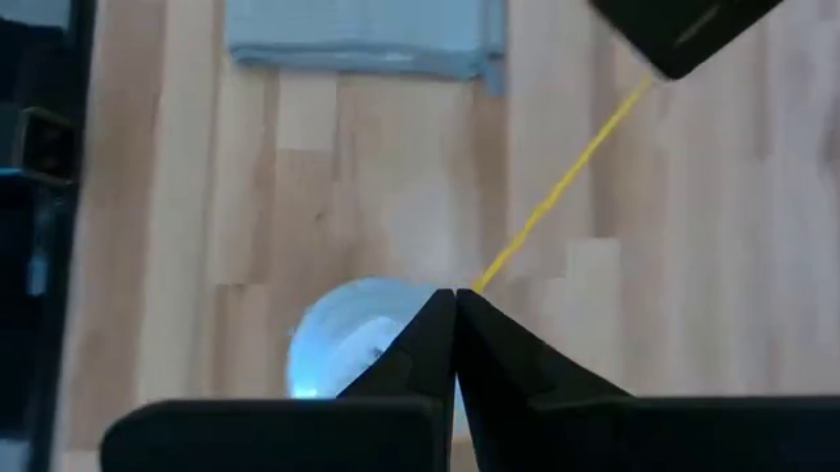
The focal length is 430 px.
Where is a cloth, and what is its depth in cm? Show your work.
Location: (389, 37)
Edge pixels: (226, 39), (505, 39)
Span in the image = 505 - 226 = 279 px
Actual span: about 21.5 cm
Depth = focal length * actual span / span in the image = 430 * 21.5 / 279 = 33.1 cm
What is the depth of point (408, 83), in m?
0.333
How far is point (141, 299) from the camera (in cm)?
30.8
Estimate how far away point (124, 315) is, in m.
0.306
